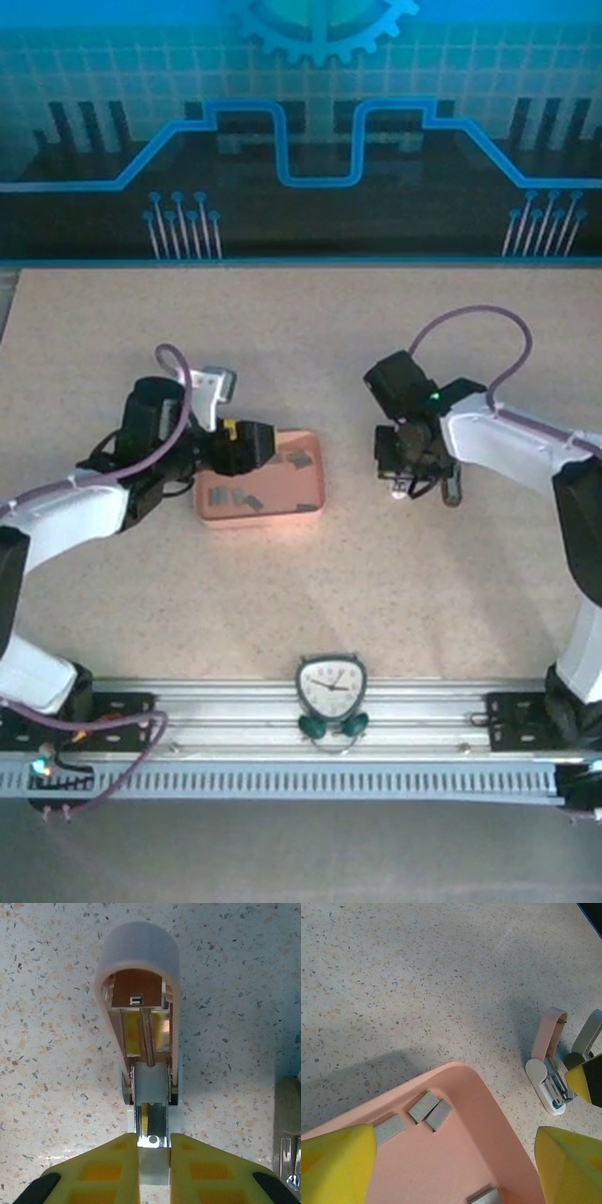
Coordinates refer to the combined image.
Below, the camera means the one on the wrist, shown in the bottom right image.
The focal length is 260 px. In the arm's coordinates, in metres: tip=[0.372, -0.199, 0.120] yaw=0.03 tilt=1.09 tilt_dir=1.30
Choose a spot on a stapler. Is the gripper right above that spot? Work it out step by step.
Stapler: at (545, 1081)
Where the gripper would land: (377, 1165)
Gap right in the picture ≈ 0.161 m
Gap up in the picture ≈ 0.092 m
Picture right, in the arm's axes = (cos(yaw), sin(yaw)) = (cos(0.03), sin(0.03)) = (1.000, 0.030)
Picture up, in the arm's axes = (-sin(yaw), cos(yaw)) = (-0.030, 1.000)
Move = gap right × picture right + gap up × picture up = 0.161 × (1.000, 0.030) + 0.092 × (-0.030, 1.000) = (0.158, 0.097) m
New position = tip + move = (0.372, -0.199) + (0.158, 0.097) = (0.530, -0.102) m
Distance to move = √(0.158² + 0.097²) = 0.185 m
Lined up (within 0.02 m)? 0.185 ≥ 0.02, so no
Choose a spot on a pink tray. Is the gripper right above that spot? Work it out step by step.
Pink tray: at (497, 1118)
Where the gripper would land: (377, 1165)
Gap right in the picture ≈ 0.076 m
Gap up in the picture ≈ 0.035 m
Picture right, in the arm's axes = (cos(yaw), sin(yaw)) = (cos(0.03), sin(0.03)) = (1.000, 0.030)
Picture up, in the arm's axes = (-sin(yaw), cos(yaw)) = (-0.030, 1.000)
Move = gap right × picture right + gap up × picture up = 0.076 × (1.000, 0.030) + 0.035 × (-0.030, 1.000) = (0.075, 0.037) m
New position = tip + move = (0.372, -0.199) + (0.075, 0.037) = (0.447, -0.162) m
Distance to move = √(0.075² + 0.037²) = 0.084 m
Lined up (within 0.02 m)? 0.084 ≥ 0.02, so no
